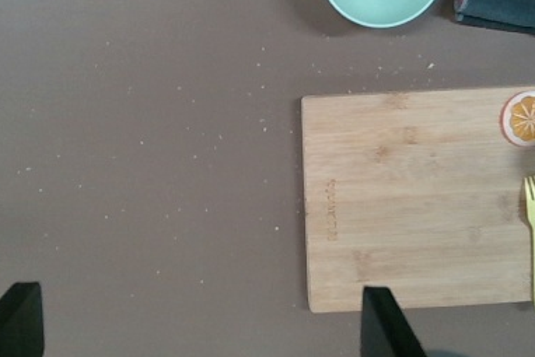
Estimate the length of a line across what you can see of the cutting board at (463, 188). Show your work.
Real size ≈ 23.7 cm
Endpoints: (459, 90), (469, 304)
Apparent size = √((469 - 459)² + (304 - 90)²) = 214 px
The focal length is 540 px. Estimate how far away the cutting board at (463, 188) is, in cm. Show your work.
Depth = focal length × real size / apparent size = 540 × 23.7 / 214 = 59.8 cm
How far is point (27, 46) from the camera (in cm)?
56.5
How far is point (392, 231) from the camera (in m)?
0.58
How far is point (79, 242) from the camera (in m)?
0.60
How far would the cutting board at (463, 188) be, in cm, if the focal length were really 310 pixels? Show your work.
Depth = focal length × real size / apparent size = 310 × 23.7 / 214 = 34.3 cm
